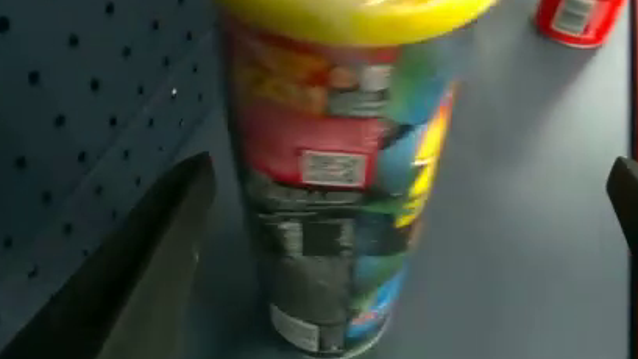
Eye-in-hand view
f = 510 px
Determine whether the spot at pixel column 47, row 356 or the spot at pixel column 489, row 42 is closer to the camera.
the spot at pixel column 47, row 356
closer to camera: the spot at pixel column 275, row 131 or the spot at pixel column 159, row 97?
the spot at pixel column 275, row 131
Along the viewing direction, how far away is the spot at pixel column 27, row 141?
~23.0 centimetres
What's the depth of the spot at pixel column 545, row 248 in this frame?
~28.6 centimetres
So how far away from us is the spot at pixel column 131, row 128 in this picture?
~29.4 centimetres
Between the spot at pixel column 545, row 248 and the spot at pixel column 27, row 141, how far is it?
~26.7 centimetres
